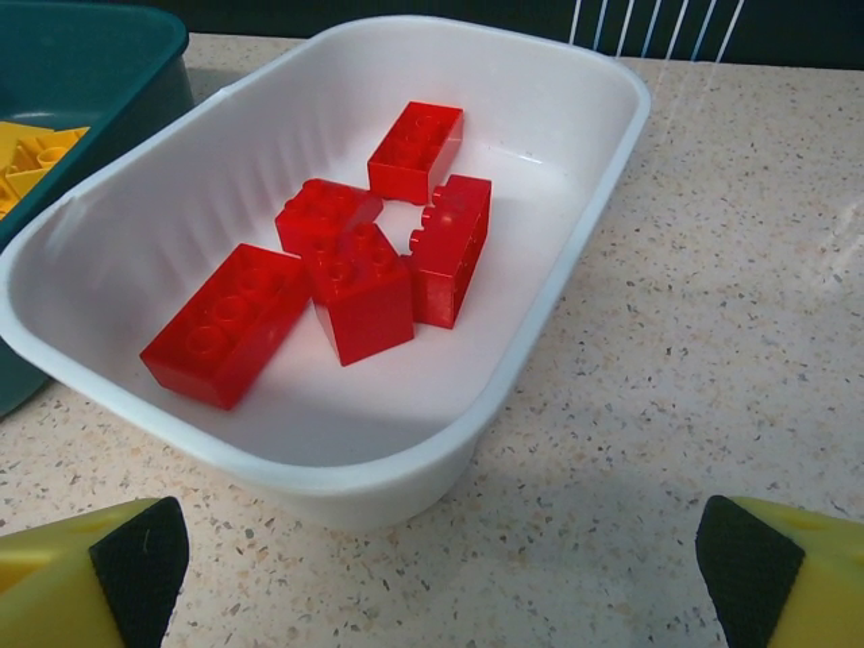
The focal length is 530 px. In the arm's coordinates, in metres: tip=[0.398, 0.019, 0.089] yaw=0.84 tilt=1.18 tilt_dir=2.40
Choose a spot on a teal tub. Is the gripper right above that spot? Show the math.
Teal tub: pixel (81, 68)
Where the gripper would land: (436, 629)
Offset right in the image ≈ -0.206 m
Offset up in the image ≈ 0.280 m
Image right, in the arm's axes = (cos(yaw), sin(yaw)) = (cos(0.84), sin(0.84)) = (0.667, 0.745)
Image up, in the arm's axes = (-sin(yaw), cos(yaw)) = (-0.745, 0.667)
Move = offset right × image right + offset up × image up = -0.206 × (0.667, 0.745) + 0.280 × (-0.745, 0.667) = (-0.346, 0.033) m
Target = tip + move = (0.398, 0.019) + (-0.346, 0.033) = (0.052, 0.052) m
Distance to move = √((-0.346)² + 0.033²) = 0.348 m
Lined up (within 0.02 m)? 0.348 ≥ 0.02, so no
